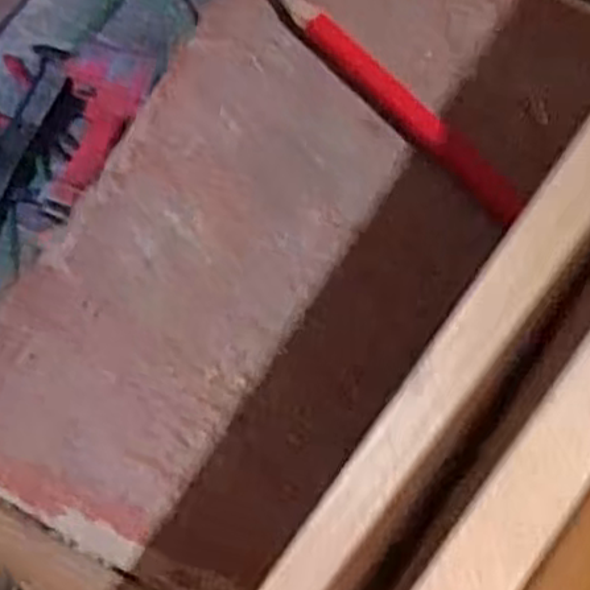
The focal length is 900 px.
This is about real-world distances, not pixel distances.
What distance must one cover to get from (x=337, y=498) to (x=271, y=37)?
18.0 centimetres

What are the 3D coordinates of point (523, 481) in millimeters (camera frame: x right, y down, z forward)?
(54, 44, 203)

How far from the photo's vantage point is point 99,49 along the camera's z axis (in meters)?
1.316

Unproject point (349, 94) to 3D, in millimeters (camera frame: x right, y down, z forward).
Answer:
(20, -70, 317)

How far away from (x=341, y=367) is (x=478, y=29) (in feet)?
0.441

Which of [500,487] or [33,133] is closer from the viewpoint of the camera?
[500,487]

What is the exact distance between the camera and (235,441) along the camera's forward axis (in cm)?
27.7

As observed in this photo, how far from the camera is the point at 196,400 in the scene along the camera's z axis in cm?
28.5

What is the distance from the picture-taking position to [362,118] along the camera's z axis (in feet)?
1.029

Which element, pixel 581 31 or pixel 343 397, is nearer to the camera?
pixel 343 397

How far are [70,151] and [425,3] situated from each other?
1.040 meters

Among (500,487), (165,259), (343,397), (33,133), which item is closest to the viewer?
(500,487)

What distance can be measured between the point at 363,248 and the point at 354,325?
0.028 metres

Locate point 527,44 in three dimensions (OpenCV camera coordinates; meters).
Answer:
(0.084, -0.090, 0.317)

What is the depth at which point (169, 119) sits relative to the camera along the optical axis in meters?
0.326

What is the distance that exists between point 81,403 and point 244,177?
0.091 m

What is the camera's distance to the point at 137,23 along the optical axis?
1348 millimetres

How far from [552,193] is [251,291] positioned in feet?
0.342

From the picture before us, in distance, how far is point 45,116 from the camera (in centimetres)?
131.8

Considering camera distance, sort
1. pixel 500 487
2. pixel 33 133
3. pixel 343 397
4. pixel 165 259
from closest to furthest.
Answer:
pixel 500 487 → pixel 343 397 → pixel 165 259 → pixel 33 133

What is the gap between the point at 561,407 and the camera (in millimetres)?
206

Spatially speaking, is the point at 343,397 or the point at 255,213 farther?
the point at 255,213

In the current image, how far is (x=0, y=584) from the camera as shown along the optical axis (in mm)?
1090
